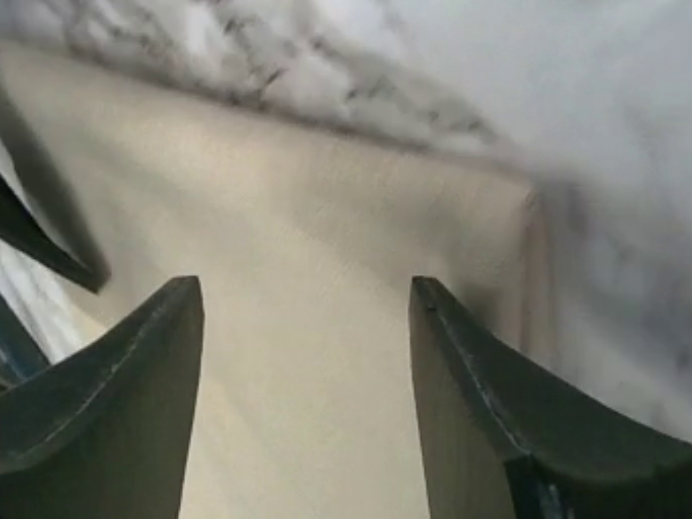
Ranking point (x=100, y=175) and point (x=433, y=475) by depth, the farther comes out as point (x=100, y=175).
Ranking point (x=5, y=114) and point (x=471, y=59) by depth, the farther comes out as point (x=5, y=114).
Ranking point (x=157, y=104) and point (x=548, y=402) by depth, the farther comes out as point (x=157, y=104).
Relative to the camera, point (x=240, y=193) sits at a depth of 0.20 meters.
The Euclidean distance from point (x=100, y=175) to point (x=157, y=104) measures 0.06 meters.
The vector from point (x=5, y=114) to point (x=240, y=193) has a length of 0.14 meters.
